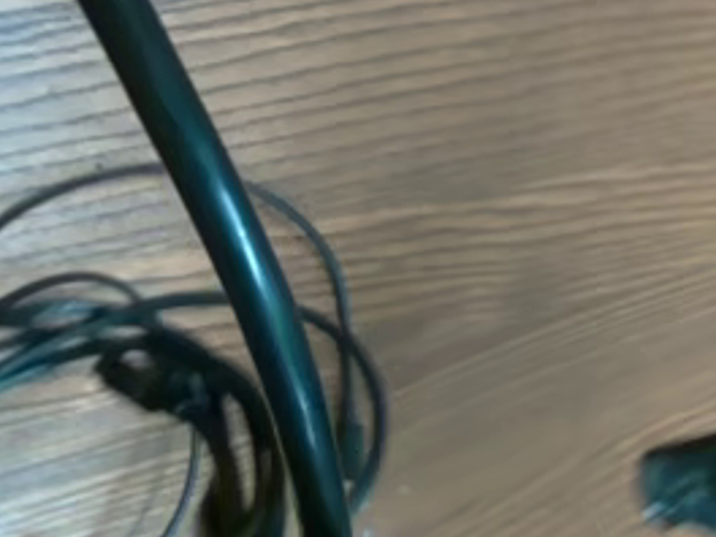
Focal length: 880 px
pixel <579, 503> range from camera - 20.8 inches.
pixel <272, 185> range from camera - 15.0 inches.
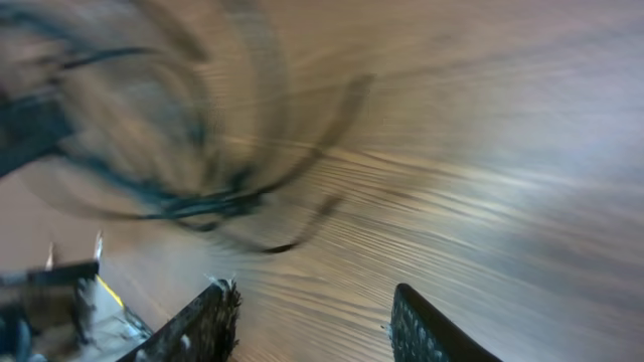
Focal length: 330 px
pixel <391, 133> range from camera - 13.6 inches.
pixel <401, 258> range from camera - 13.3 inches.
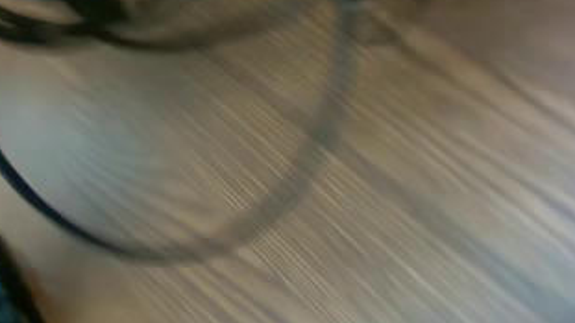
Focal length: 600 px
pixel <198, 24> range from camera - 17.2 inches.
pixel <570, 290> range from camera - 11.0 inches.
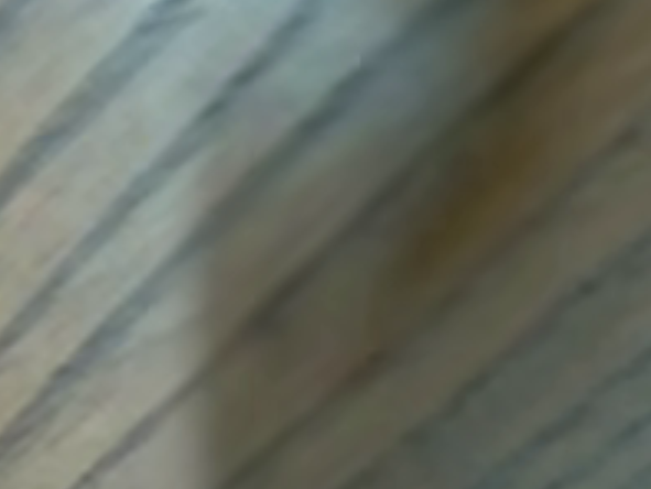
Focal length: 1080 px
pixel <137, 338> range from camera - 4.9 inches.
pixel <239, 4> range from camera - 4.3 inches.
